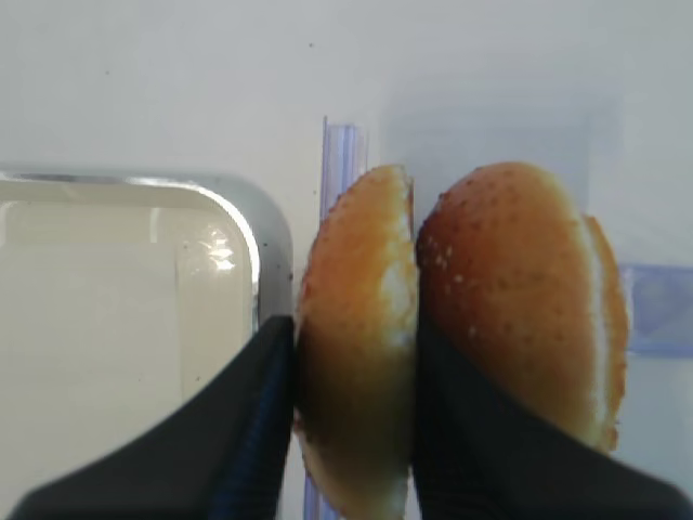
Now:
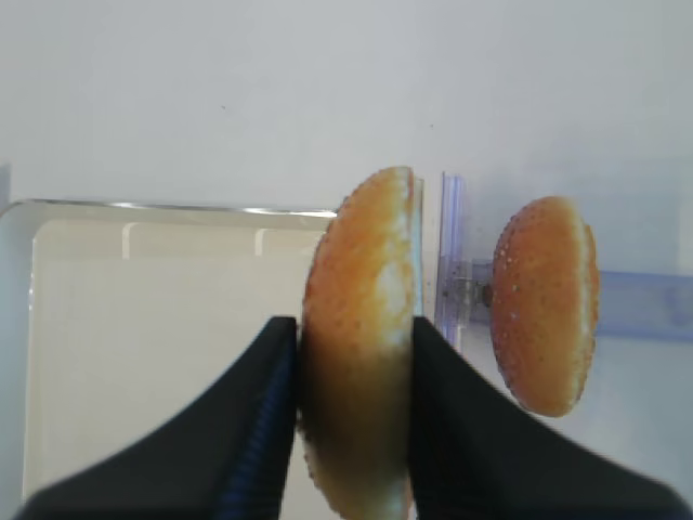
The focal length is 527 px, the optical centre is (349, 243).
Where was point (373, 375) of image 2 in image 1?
moved
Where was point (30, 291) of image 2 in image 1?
out of view
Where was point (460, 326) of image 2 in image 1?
hidden
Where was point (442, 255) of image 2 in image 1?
hidden
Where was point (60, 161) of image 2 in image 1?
out of view
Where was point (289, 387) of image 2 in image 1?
on the gripper
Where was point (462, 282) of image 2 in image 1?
hidden
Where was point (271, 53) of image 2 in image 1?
out of view
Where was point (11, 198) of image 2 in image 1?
out of view
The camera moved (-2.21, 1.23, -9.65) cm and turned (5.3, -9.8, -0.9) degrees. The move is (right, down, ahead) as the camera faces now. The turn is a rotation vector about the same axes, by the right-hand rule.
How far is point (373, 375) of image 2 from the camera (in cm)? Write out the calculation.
Match in image 1: it moved, so can't triangulate
Depth: about 10.2 cm
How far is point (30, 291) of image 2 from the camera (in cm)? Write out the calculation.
Match in image 1: out of view, so can't triangulate
Depth: about 34.7 cm
